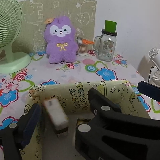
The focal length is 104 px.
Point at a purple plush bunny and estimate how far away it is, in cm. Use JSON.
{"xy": [60, 41], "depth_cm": 39.9}
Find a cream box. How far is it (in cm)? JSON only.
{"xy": [108, 93], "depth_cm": 20.3}
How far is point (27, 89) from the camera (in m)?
0.31
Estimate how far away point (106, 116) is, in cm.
6.8
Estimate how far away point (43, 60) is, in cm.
45.9
